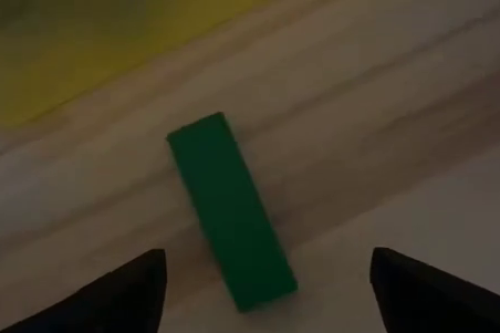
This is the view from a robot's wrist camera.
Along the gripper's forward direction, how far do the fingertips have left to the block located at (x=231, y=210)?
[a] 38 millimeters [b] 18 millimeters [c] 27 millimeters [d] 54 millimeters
a
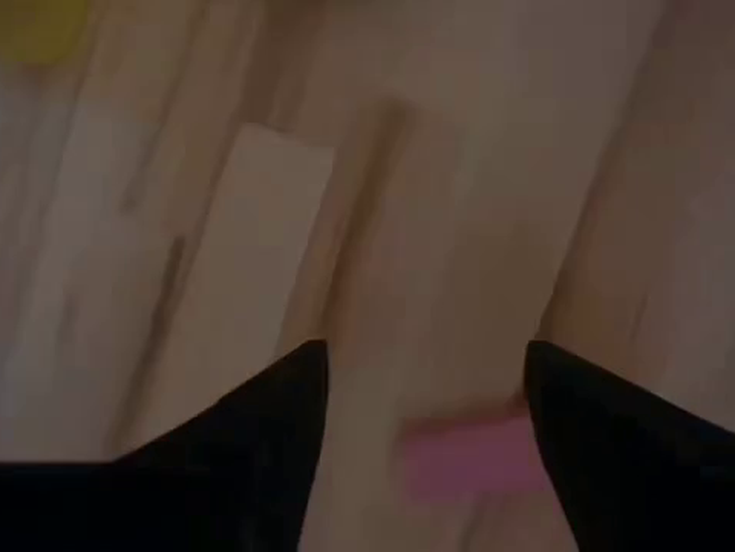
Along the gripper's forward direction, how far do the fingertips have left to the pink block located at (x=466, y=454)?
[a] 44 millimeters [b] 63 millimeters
b
